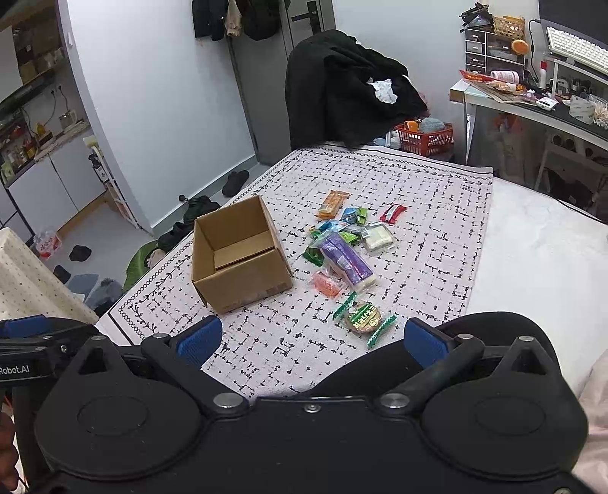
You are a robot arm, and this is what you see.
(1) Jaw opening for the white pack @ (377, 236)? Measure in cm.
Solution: Around 6.0 cm, I'd say.
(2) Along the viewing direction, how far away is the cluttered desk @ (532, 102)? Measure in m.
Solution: Approximately 0.490 m.
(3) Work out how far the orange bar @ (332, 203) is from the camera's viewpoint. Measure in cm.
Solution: That's 65.5 cm.
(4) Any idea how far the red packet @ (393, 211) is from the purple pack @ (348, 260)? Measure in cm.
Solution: It comes to 19.2 cm.
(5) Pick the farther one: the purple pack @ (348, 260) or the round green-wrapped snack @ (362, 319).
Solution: The purple pack sits farther back.
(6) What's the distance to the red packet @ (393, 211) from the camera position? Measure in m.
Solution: It's about 0.595 m away.
